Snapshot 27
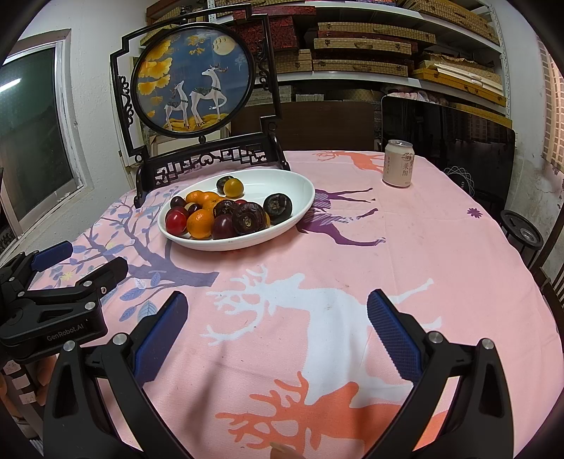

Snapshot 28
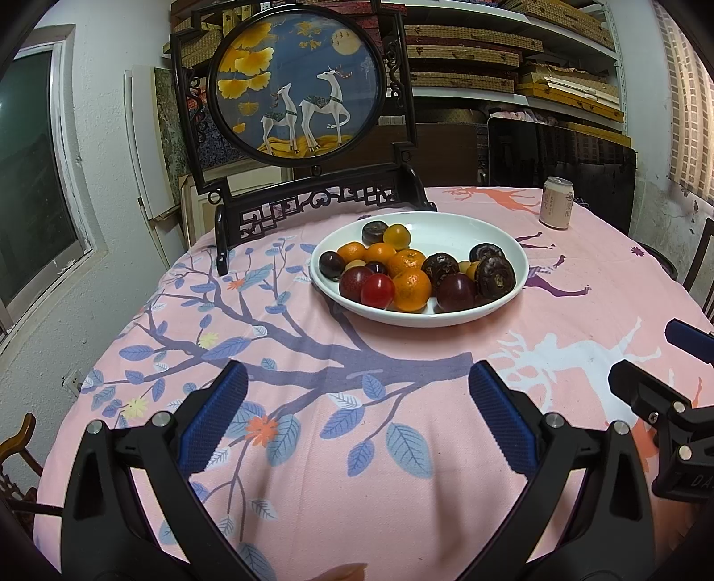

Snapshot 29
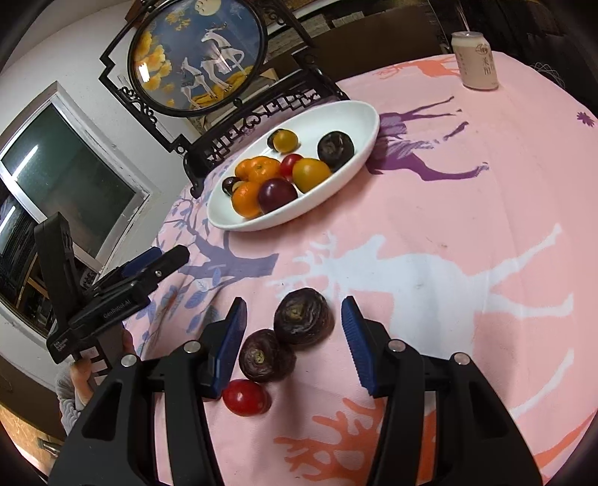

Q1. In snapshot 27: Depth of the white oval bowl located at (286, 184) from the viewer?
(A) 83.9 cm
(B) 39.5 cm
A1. B

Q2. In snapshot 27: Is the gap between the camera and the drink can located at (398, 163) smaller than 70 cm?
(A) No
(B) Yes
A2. B

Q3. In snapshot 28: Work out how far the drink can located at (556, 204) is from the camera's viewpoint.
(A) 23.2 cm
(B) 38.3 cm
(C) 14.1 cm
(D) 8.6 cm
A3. B

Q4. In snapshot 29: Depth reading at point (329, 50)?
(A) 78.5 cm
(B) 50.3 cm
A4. A

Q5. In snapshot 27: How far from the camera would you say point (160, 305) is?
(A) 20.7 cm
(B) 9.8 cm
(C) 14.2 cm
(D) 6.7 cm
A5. A

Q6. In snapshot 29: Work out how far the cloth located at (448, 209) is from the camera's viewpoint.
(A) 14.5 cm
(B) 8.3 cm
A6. A

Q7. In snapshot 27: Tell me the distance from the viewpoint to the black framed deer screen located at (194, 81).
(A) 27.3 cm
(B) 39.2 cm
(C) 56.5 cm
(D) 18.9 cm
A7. B

